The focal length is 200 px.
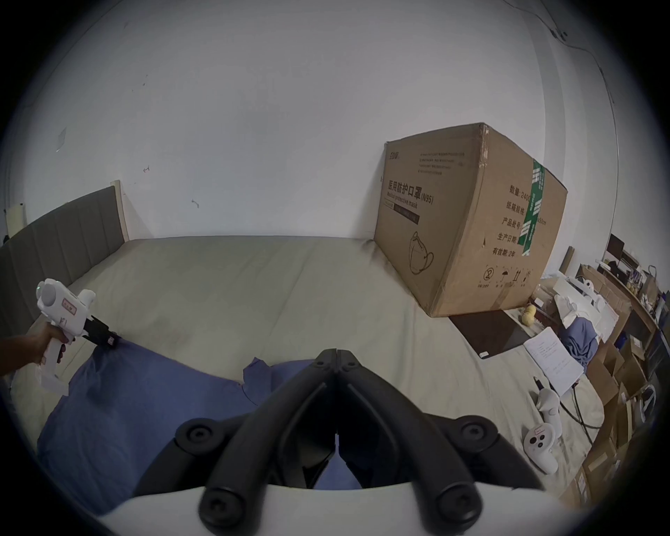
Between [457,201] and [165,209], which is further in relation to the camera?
[165,209]

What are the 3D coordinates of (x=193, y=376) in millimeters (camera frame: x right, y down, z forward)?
(-248, 190, 259)

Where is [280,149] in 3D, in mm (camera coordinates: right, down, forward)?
(-242, -532, 765)

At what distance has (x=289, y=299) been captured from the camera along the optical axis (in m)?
0.50

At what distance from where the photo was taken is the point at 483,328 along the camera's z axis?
439 millimetres

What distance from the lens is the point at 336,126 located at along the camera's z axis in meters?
0.74

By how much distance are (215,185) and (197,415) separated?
36.65 inches

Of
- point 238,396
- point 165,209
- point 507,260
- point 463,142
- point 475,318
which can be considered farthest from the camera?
point 165,209

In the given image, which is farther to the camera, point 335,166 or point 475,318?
point 335,166

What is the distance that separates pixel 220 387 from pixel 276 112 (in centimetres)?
98.2

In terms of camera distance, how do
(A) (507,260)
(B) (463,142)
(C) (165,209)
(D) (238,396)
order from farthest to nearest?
(C) (165,209) > (A) (507,260) > (B) (463,142) > (D) (238,396)

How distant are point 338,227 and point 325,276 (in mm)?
434

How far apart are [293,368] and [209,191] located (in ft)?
2.99

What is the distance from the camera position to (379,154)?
2.713ft

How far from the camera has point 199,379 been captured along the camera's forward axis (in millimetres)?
257

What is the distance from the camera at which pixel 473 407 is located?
24.4 cm

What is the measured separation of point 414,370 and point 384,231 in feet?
2.14

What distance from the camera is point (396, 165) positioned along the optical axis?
2.351ft

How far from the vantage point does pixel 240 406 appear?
0.773ft

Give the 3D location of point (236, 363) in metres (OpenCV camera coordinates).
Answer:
(-0.179, 0.173, 0.307)

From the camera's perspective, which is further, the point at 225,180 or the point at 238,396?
the point at 225,180

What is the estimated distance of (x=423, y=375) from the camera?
32.0 centimetres

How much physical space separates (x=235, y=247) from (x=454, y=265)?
779 mm
